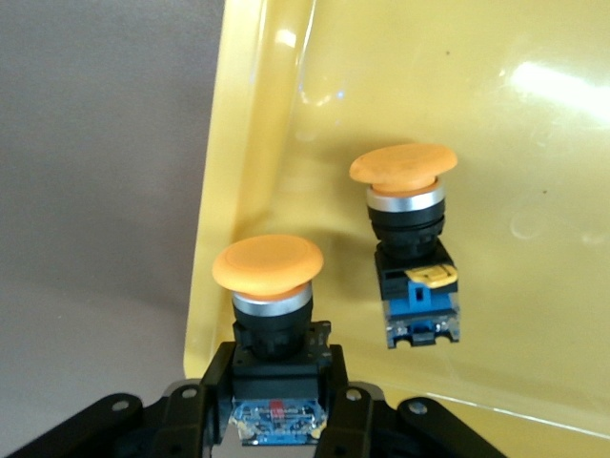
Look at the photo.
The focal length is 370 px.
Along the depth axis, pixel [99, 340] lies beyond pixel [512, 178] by 5.6 centimeters.
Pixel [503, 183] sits 15.6 centimeters from the camera.
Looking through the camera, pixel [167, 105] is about 15.8 centimeters away.
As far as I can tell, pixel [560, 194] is 15.6 centimeters from the camera.
